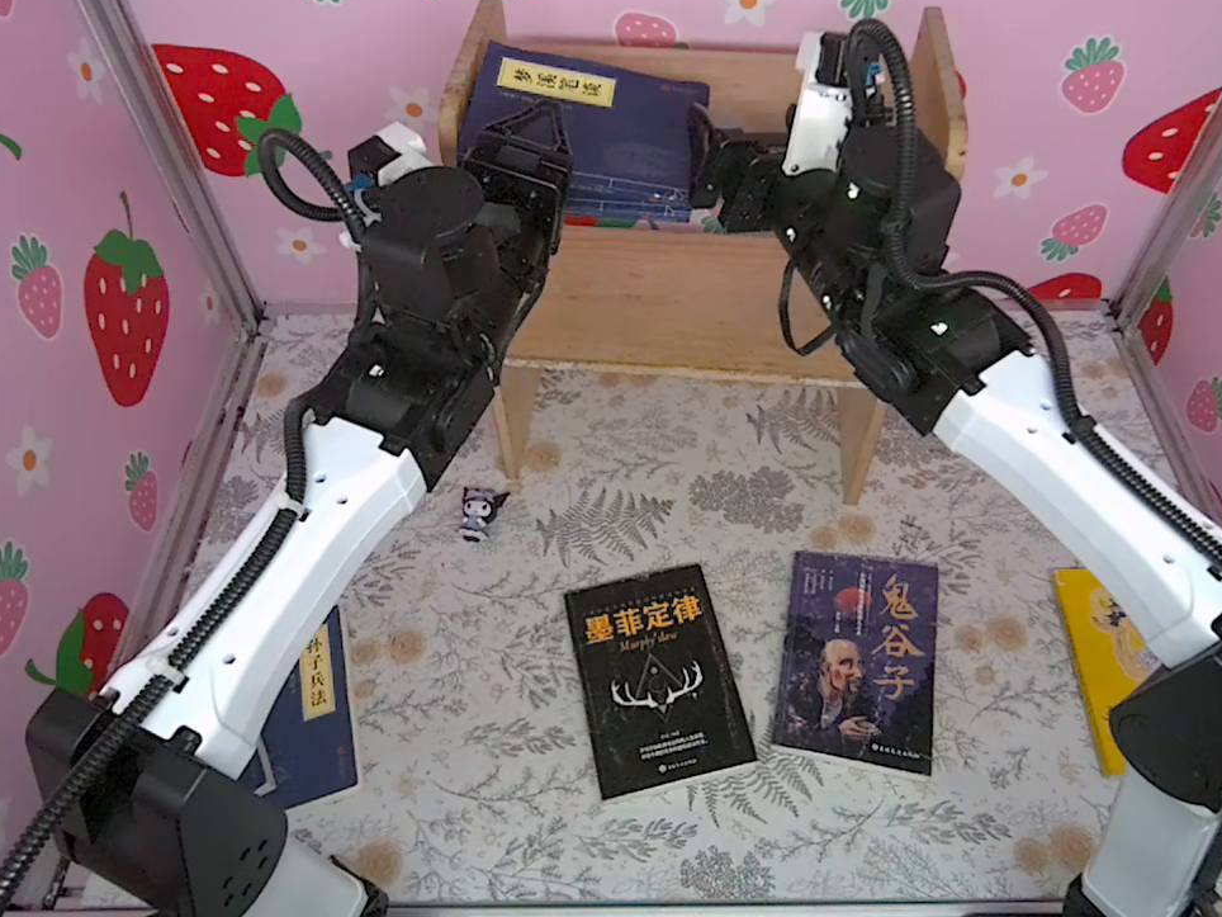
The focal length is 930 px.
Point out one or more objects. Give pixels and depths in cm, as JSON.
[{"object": "dark old man book", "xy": [858, 662], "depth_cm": 91.2}, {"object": "black antler cover book", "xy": [663, 705], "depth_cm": 88.4}, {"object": "Kuromi toy figurine", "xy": [478, 506], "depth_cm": 101.1}]
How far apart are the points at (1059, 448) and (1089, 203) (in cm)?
78.7
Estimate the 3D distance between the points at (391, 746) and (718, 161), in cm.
62.2
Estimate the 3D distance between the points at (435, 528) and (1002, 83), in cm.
80.6
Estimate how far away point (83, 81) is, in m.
0.924
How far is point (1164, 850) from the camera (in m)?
0.576
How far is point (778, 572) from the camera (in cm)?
99.4
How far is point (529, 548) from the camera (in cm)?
101.2
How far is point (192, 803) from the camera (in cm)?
39.9
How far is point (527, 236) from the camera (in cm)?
60.8
